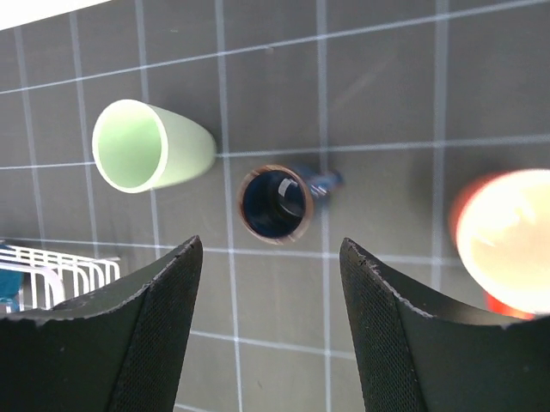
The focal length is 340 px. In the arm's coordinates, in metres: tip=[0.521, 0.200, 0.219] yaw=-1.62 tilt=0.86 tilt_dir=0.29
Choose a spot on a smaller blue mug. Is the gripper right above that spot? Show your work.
Smaller blue mug: at (278, 197)
Going straight down, the gripper lands at: (345, 209)
Gap right in the picture ≈ -0.066 m
Gap up in the picture ≈ 0.010 m
Picture right, in the arm's axes = (cos(yaw), sin(yaw)) = (cos(-1.62), sin(-1.62)) = (-0.049, -0.999)
Picture up, in the arm's axes = (-sin(yaw), cos(yaw)) = (0.999, -0.049)
Move = gap right × picture right + gap up × picture up = -0.066 × (-0.049, -0.999) + 0.010 × (0.999, -0.049) = (0.013, 0.065) m
Goal = tip + move = (0.521, 0.200) + (0.013, 0.065) = (0.534, 0.265) m
Distance to move = √(0.013² + 0.065²) = 0.066 m
Lined up (within 0.02 m)? 0.066 ≥ 0.02, so no
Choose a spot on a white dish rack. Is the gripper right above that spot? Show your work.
White dish rack: at (52, 279)
Going straight down, the gripper lands at: (345, 209)
Gap right in the picture ≈ -0.273 m
Gap up in the picture ≈ -0.075 m
Picture right, in the arm's axes = (cos(yaw), sin(yaw)) = (cos(-1.62), sin(-1.62)) = (-0.049, -0.999)
Picture up, in the arm's axes = (-sin(yaw), cos(yaw)) = (0.999, -0.049)
Move = gap right × picture right + gap up × picture up = -0.273 × (-0.049, -0.999) + (-0.075) × (0.999, -0.049) = (-0.062, 0.276) m
Goal = tip + move = (0.521, 0.200) + (-0.062, 0.276) = (0.459, 0.476) m
Distance to move = √((-0.062)² + 0.276²) = 0.283 m
Lined up (within 0.02 m)? 0.283 ≥ 0.02, so no
